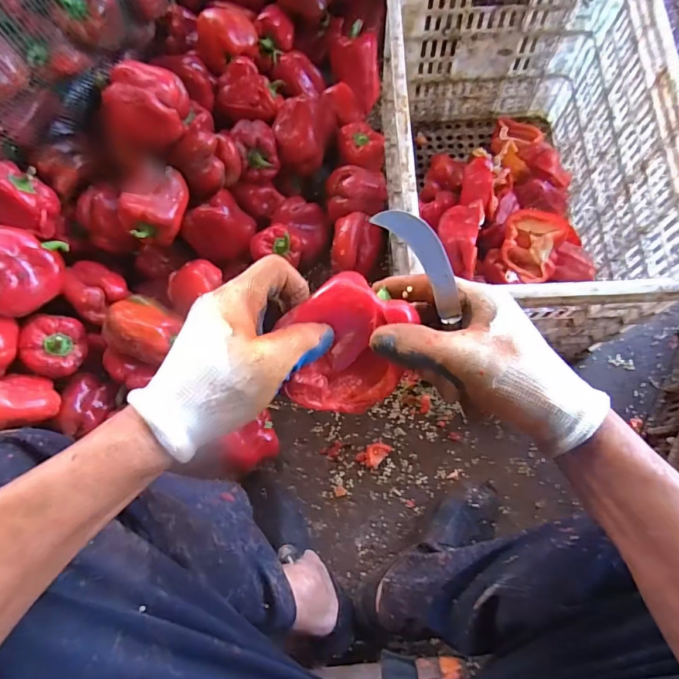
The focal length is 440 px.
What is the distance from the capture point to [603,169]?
68.1 cm

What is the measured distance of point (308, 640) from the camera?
58.3 centimetres

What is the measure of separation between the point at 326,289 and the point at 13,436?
0.821 feet

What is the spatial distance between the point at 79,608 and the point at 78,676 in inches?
2.04

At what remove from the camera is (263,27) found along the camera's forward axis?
32.60 inches

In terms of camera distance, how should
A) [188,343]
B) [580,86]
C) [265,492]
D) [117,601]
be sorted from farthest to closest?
[580,86] > [265,492] > [117,601] > [188,343]

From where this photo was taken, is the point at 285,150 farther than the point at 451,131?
No

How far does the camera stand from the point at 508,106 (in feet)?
2.730

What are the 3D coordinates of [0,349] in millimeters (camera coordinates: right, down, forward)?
(-443, 17, 593)

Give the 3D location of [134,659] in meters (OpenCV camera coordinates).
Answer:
(-0.151, 0.237, 0.313)

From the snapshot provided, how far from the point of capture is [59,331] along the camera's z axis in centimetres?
62.7

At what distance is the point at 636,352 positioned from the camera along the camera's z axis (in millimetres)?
734

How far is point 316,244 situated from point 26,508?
59.4 centimetres

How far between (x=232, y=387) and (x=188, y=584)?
21.6cm

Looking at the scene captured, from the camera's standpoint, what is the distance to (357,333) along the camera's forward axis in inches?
12.51

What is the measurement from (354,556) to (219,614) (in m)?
0.328

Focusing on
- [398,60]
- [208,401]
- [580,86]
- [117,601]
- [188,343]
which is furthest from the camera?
[580,86]

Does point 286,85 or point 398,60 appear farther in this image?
point 286,85

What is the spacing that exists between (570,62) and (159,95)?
0.641 m

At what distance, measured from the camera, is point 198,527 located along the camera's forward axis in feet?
1.361

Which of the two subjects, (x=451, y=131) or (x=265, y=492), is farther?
(x=451, y=131)

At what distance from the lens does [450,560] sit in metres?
0.514

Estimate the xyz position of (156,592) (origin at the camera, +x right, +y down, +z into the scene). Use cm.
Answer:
(-14.1, 19.7, 33.2)
